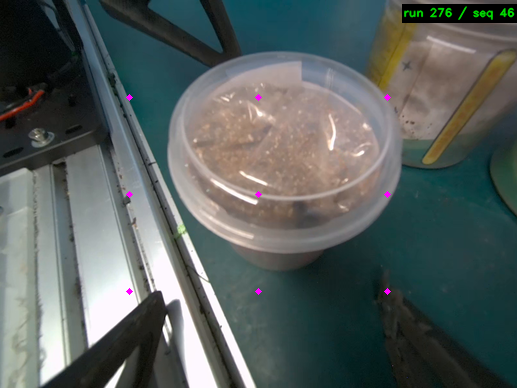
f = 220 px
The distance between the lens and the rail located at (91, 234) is 124 mm.
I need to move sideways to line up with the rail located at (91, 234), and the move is 100 mm left.
